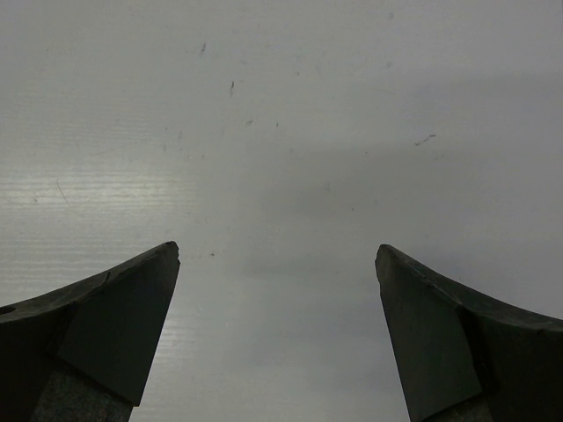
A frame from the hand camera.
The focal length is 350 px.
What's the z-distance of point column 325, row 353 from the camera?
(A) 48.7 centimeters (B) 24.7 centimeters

(B) 24.7 centimeters

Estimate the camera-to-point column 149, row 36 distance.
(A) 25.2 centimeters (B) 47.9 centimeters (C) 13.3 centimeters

(A) 25.2 centimeters

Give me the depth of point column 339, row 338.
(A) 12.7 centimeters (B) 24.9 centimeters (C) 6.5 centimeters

(B) 24.9 centimeters

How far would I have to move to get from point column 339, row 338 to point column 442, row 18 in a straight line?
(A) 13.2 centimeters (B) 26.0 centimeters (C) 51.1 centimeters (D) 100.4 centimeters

(B) 26.0 centimeters

